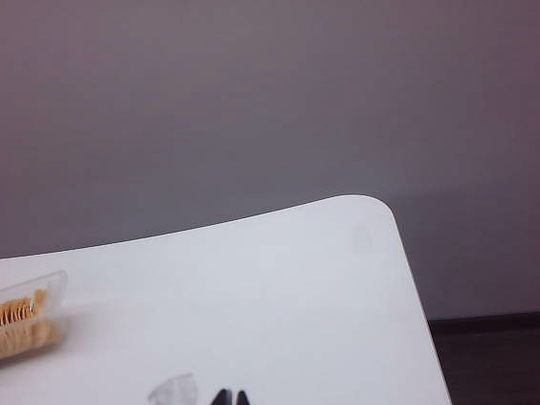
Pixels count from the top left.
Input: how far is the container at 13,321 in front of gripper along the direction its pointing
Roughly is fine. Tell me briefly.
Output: The approach-axis offset between the TCP and the container at 13,321 is 8 inches.
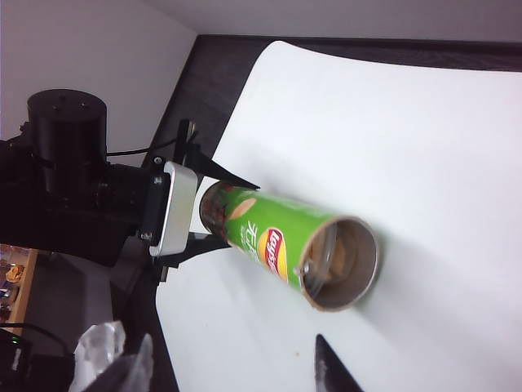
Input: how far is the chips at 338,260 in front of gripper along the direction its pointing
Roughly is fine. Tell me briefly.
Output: The approach-axis offset between the TCP and the chips at 338,260 is 6 inches.
